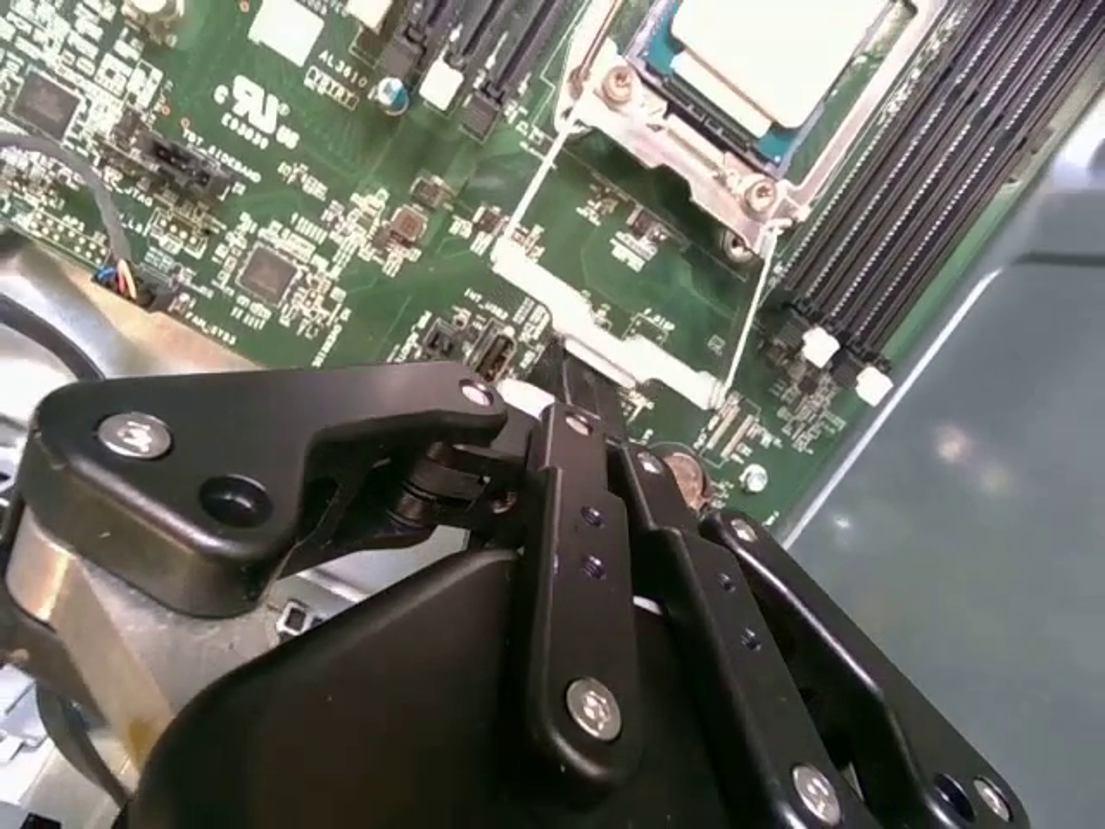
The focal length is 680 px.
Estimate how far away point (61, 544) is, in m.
0.06
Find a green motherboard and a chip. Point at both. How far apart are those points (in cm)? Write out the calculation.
Green motherboard: pixel (342, 249), depth ≈ 17.2 cm
Chip: pixel (44, 104), depth ≈ 15.4 cm
Gap across the image ≈ 6.9 cm
Depth gap = 17.2 - 15.4 = 1.8 cm
Distance = √(gap across the image² + depth gap²) = √(6.9² + 1.8²) = 7.1 cm
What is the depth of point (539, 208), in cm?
17.6
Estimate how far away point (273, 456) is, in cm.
7.5
